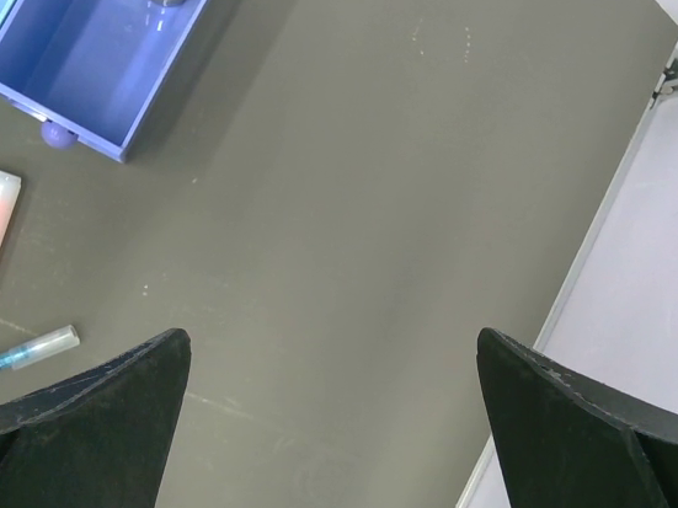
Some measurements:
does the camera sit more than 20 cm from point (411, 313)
Yep.

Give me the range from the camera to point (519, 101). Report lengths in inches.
Around 17.3 in.

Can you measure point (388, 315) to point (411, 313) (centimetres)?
Around 2.3 cm.

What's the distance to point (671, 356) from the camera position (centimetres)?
Around 40.6 cm.

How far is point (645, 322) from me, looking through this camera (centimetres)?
Around 44.0 cm.

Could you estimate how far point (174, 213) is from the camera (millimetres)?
Around 348 mm.

